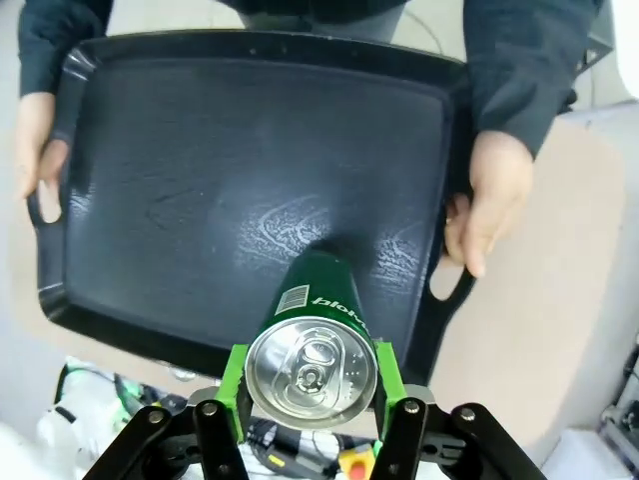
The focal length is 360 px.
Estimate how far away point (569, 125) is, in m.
0.466
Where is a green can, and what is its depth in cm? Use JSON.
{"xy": [312, 362], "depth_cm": 11.6}
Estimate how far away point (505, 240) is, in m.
0.509
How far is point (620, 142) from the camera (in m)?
1.266
